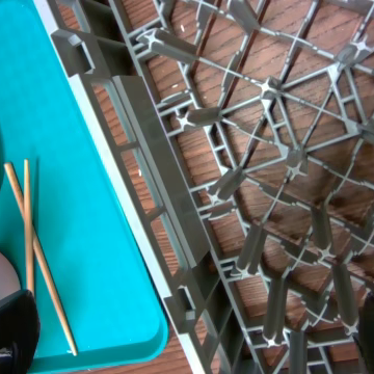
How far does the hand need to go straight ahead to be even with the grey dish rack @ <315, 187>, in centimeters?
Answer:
18.2 centimeters
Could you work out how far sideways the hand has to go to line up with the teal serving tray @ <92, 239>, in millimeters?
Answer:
115 millimeters left
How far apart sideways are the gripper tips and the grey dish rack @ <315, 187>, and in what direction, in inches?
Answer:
3.8 inches right
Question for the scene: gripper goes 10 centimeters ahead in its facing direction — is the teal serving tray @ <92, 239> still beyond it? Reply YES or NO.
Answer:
YES
